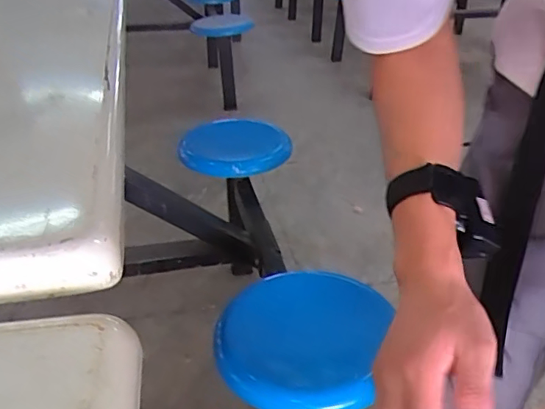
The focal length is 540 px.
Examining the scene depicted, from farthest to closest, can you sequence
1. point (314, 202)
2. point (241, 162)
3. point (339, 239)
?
point (314, 202) > point (339, 239) > point (241, 162)

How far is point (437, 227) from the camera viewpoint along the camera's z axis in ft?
1.361

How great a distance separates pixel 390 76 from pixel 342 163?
1697 mm

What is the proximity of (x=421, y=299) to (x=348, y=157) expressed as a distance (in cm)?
184.6

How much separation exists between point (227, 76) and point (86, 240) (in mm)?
2352

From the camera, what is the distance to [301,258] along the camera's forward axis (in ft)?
5.581

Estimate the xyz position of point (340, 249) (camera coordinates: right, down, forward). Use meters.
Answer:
(0.210, 0.138, 1.686)

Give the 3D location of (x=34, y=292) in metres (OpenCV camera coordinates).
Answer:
(-0.178, 0.066, 0.408)

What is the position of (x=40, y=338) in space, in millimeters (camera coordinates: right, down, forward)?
(-153, 89, 360)

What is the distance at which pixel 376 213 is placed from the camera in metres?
1.800

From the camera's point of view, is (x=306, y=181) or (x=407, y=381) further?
(x=306, y=181)

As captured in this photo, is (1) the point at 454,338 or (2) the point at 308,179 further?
(2) the point at 308,179

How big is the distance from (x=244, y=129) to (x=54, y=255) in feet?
3.732

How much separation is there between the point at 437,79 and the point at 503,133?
8.4 centimetres

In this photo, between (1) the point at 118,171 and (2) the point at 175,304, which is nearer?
(1) the point at 118,171

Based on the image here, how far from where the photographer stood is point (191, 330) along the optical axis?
1392mm

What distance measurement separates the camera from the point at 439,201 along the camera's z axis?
42.6 cm

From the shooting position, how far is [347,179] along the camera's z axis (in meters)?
2.055

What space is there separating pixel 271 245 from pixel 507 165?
2.250 feet

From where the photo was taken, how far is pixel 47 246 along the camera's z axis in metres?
0.412

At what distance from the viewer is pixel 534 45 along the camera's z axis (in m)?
0.472

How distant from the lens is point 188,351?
136.3 cm

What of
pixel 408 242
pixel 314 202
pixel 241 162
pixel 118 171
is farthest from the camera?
pixel 314 202
